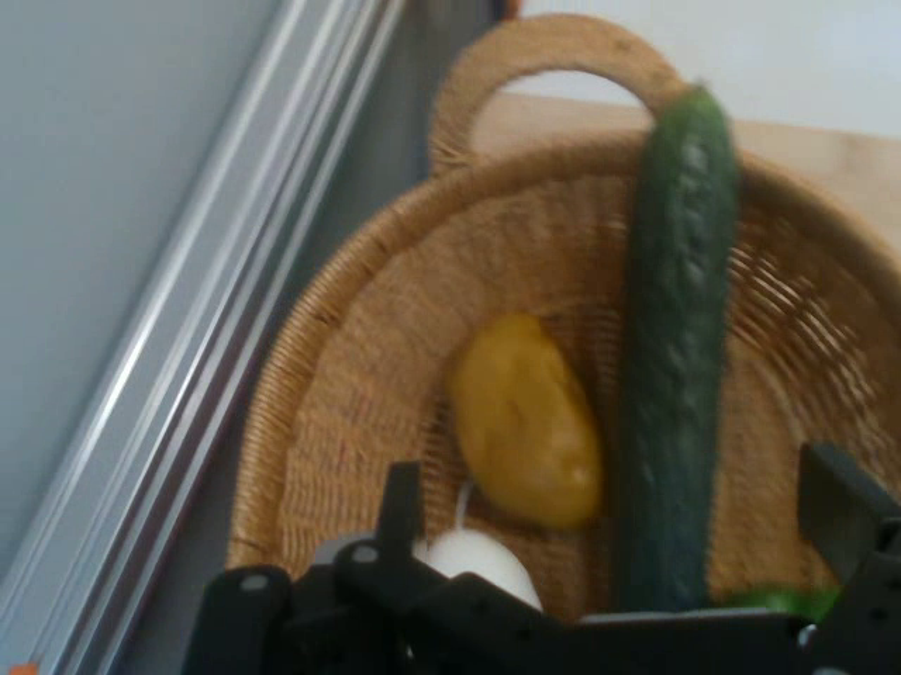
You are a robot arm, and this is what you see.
Along its longest axis, the yellow potato measures 0.091 meters.
The yellow potato has a width of 0.055 meters.
The segment joining the yellow potato near x=524, y=422 and the cucumber near x=680, y=352 has a length of 0.068 meters.
